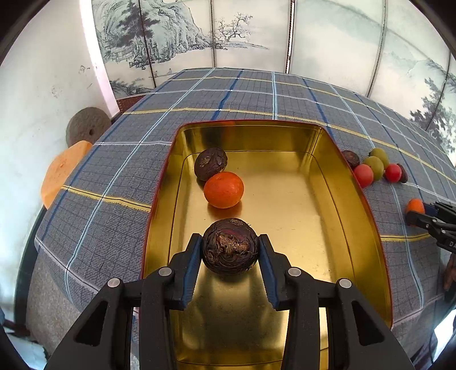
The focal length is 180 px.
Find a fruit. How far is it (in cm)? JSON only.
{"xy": [224, 190], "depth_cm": 15.4}
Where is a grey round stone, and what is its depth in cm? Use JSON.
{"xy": [89, 123], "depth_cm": 101.1}
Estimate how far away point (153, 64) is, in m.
0.94
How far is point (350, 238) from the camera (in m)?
0.14
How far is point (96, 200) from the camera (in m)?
0.19
